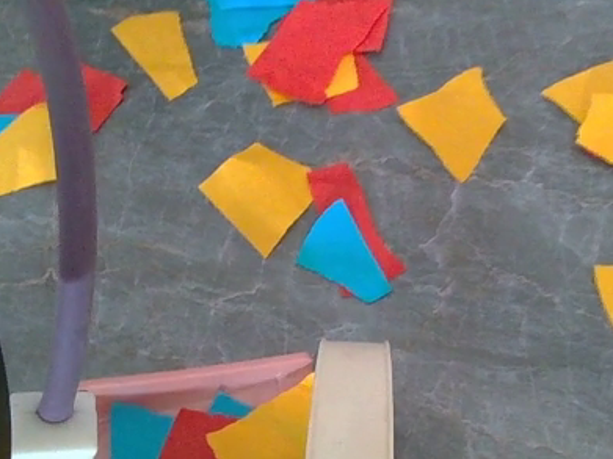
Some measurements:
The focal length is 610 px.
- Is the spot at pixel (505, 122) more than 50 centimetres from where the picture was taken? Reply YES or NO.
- NO
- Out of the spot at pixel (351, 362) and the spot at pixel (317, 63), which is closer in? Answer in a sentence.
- I'd say the spot at pixel (351, 362).
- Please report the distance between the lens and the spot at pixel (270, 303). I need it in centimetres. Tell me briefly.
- About 28.8 centimetres.
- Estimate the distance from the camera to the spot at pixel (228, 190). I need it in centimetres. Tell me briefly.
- 31.5 centimetres from the camera.
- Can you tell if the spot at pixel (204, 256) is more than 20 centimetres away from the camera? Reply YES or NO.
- YES
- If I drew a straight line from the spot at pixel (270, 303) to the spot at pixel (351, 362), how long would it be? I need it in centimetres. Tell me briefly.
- Best guess: 12.1 centimetres.
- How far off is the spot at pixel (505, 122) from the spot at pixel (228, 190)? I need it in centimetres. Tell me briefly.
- Somewhere around 14.5 centimetres.
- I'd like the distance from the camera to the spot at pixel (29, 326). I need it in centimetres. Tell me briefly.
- Looks like 30.0 centimetres.
